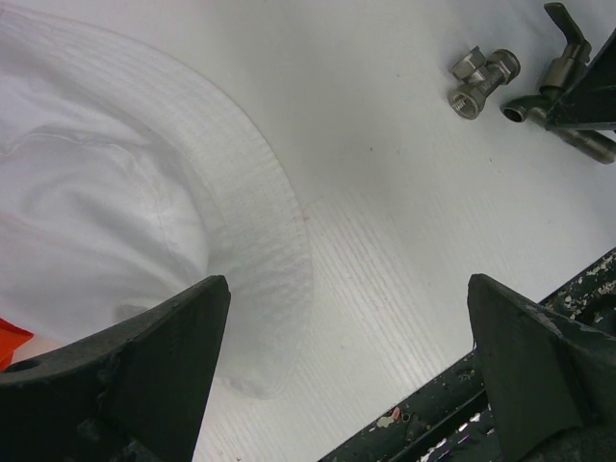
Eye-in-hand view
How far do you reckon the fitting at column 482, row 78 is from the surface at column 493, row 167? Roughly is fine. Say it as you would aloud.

seven centimetres

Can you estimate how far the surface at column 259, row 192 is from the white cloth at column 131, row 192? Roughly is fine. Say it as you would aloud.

nine centimetres

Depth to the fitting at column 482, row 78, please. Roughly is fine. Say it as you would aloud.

twenty-nine centimetres

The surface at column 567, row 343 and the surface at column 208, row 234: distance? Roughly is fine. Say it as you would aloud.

twenty-one centimetres

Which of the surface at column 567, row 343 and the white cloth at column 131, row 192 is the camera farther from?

the white cloth at column 131, row 192

